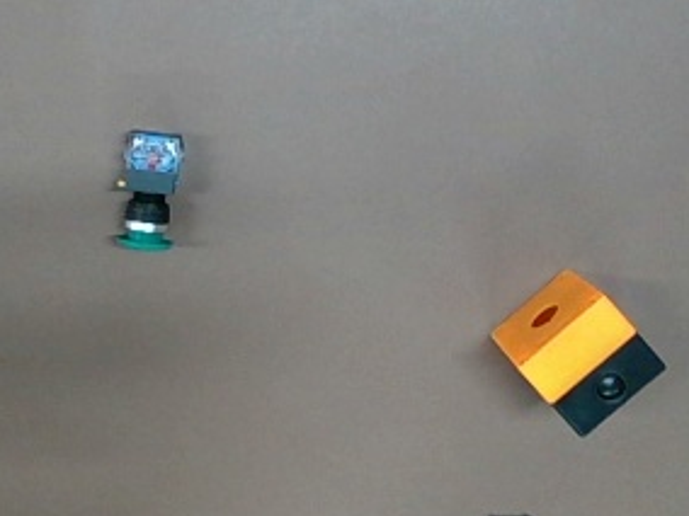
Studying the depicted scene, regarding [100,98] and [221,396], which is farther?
[221,396]

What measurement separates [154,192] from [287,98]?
0.356ft

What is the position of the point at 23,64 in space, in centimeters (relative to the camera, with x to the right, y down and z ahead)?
(-21.3, -12.8, 60.0)

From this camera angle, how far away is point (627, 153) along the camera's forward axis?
0.65 m

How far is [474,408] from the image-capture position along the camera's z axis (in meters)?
0.68

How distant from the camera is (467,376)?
675 millimetres

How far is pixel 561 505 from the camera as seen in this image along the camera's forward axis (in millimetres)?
703

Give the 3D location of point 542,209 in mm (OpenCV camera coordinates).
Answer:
(134, -34, 654)

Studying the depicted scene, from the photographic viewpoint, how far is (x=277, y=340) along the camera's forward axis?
657mm

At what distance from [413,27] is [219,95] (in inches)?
5.36

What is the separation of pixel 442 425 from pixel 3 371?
0.31 meters

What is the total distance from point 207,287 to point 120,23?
0.19 meters

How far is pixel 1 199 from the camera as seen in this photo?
61.8 cm

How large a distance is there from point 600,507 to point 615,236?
0.20 metres

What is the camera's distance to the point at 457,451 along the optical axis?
2.254 feet

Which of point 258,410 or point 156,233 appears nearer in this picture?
point 156,233

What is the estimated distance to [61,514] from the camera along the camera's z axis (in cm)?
66.9

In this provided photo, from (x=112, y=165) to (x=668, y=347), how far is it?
1.337 ft

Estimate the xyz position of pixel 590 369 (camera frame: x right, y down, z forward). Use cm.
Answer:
(15.3, 6.9, 60.7)

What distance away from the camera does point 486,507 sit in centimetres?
69.8
